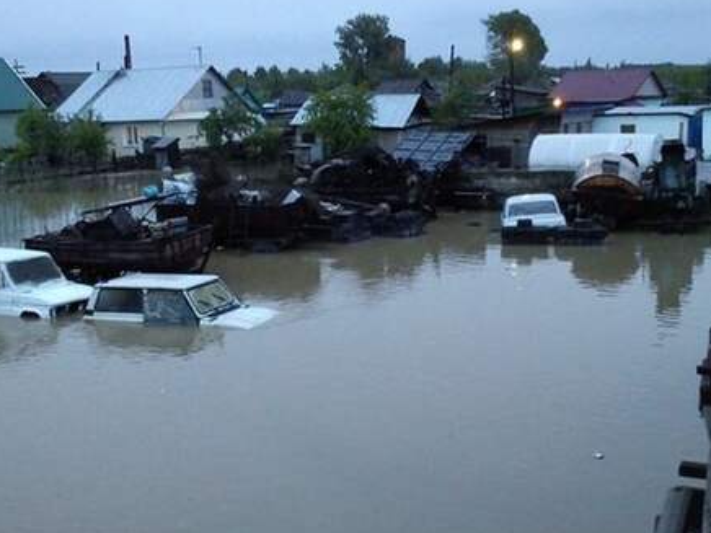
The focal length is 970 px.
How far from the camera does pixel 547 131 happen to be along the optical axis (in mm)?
39740

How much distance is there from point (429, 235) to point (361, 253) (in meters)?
3.36

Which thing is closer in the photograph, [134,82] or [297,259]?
[297,259]

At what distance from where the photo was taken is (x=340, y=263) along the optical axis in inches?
913

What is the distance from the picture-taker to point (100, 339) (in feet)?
51.3

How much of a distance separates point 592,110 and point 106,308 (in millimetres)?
28676

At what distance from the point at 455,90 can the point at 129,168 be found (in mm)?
15716

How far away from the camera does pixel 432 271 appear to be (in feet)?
72.3

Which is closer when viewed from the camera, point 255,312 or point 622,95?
point 255,312

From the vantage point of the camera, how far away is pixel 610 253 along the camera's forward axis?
23.6 m

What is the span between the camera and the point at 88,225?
21.0 meters

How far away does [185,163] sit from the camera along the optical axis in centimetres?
4479

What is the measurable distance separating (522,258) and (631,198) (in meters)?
5.27

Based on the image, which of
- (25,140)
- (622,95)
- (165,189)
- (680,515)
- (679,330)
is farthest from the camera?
(622,95)

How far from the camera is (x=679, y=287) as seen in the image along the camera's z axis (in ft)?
64.3

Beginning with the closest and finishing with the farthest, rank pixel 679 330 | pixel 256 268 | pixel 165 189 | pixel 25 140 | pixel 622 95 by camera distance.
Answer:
pixel 679 330 < pixel 256 268 < pixel 165 189 < pixel 25 140 < pixel 622 95

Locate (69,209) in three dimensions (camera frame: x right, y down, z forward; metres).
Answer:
(-9.94, -1.98, 33.49)

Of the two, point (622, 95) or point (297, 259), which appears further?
point (622, 95)

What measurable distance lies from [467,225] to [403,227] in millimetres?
2616

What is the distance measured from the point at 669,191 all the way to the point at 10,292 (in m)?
18.2

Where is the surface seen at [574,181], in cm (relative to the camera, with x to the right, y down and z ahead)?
(638, -247, 2829)

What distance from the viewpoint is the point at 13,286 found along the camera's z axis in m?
17.4

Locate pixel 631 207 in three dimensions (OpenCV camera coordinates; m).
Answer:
(7.65, -1.63, 26.93)
